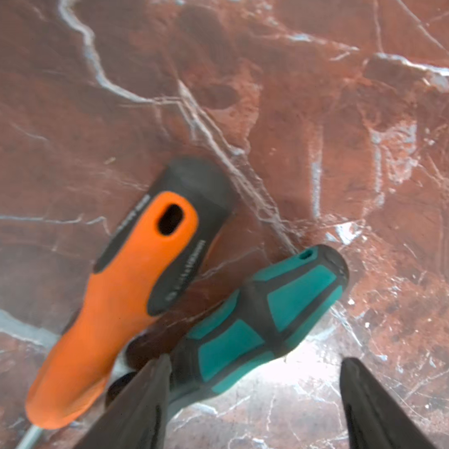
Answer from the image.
If the teal-handled screwdriver near (270, 314) were pushed sideways until it fit snugly against the orange-and-black screwdriver near (151, 258), which way would it travel in the photo, left or right? Return JSON.
=> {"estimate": "left"}
If you packed items into a bag while scanning the picture left to right, would the teal-handled screwdriver near (270, 314) go in after the orange-and-black screwdriver near (151, 258)? Return JSON.
=> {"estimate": "yes"}
